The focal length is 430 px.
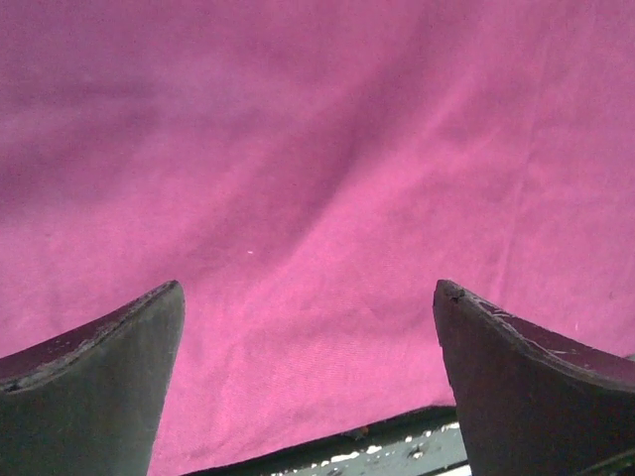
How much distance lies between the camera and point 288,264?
0.231m

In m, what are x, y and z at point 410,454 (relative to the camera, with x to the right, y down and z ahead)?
(0.070, 0.165, 0.323)

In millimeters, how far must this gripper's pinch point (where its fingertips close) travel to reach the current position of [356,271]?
105

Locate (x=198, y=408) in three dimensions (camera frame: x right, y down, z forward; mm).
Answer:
(-66, 94, 234)

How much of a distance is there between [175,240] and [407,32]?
0.159 m

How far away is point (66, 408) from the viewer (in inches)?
3.05

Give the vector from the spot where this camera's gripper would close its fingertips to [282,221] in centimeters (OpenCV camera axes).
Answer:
(-1.5, -2.7, 7.4)

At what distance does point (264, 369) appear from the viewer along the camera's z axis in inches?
9.64

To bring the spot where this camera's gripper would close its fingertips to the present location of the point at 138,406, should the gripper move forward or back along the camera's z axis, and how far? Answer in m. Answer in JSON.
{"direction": "back", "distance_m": 0.040}

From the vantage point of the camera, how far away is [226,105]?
19.5cm

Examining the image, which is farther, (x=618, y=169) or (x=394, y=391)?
(x=618, y=169)

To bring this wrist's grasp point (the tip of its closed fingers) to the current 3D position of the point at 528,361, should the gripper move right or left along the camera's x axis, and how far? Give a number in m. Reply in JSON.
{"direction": "right", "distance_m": 0.045}

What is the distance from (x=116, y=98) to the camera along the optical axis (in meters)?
0.176

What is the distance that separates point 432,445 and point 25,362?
1.056 feet

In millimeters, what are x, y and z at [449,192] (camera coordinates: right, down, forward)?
(81, -28, 264)

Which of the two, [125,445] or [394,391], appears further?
[394,391]

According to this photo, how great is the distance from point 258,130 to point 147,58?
0.185 ft

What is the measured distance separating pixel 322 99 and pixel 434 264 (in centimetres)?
12.8

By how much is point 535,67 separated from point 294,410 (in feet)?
0.850

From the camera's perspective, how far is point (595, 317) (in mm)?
370

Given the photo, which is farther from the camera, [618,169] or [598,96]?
[618,169]

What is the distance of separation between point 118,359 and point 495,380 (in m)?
0.088

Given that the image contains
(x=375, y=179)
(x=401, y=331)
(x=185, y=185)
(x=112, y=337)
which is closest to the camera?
(x=112, y=337)

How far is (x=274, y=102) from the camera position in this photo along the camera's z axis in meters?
0.204

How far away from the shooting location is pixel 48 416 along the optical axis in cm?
7.2

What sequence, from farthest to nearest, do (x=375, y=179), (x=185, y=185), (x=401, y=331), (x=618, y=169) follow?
1. (x=618, y=169)
2. (x=401, y=331)
3. (x=375, y=179)
4. (x=185, y=185)

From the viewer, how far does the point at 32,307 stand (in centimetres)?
18.5
